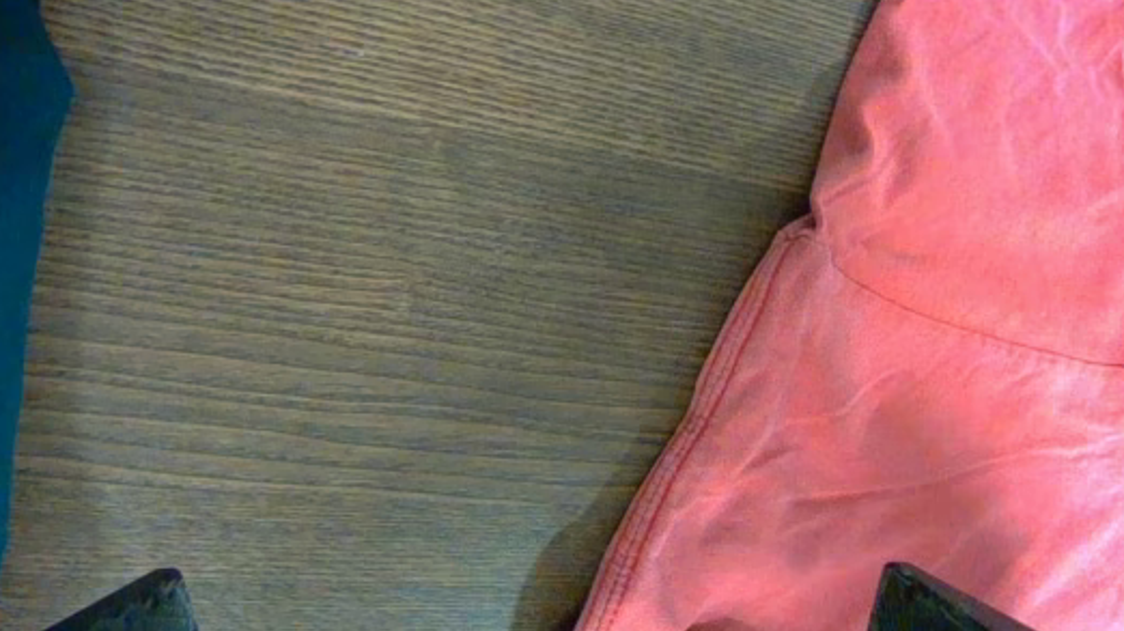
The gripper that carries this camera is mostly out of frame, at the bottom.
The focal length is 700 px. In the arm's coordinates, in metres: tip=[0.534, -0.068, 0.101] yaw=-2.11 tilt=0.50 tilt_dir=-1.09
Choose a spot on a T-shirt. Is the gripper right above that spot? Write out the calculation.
T-shirt: pixel (954, 418)
Spot straight below the gripper: (429, 462)
Error right in the picture ~ 0.185 m
Error up in the picture ~ 0.007 m
Picture right, in the arm's axes = (cos(yaw), sin(yaw)) = (cos(-2.11), sin(-2.11)) = (-0.513, -0.858)
Picture up, in the arm's axes = (-sin(yaw), cos(yaw)) = (0.858, -0.513)
Move = error right * picture right + error up * picture up = 0.185 * (-0.513, -0.858) + 0.007 * (0.858, -0.513) = (-0.089, -0.162) m
Goal = tip + move = (0.534, -0.068) + (-0.089, -0.162) = (0.445, -0.230) m
Distance to move = sqrt((-0.089)**2 + (-0.162)**2) = 0.185 m
Lined up (within 0.02 m)? 0.185 >= 0.02, so no
